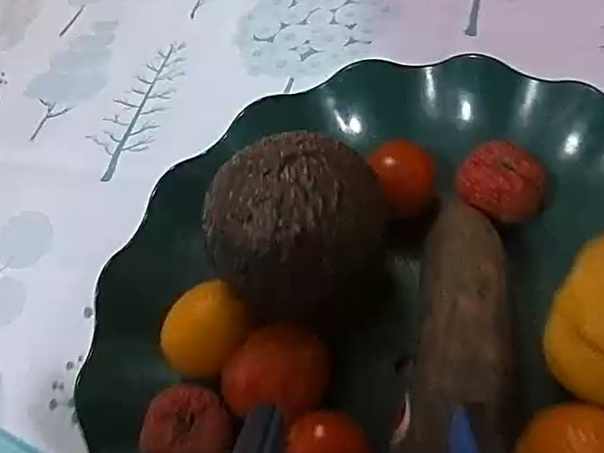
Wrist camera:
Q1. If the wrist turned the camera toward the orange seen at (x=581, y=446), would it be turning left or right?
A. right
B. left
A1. A

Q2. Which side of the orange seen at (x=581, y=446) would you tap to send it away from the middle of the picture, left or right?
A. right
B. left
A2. B

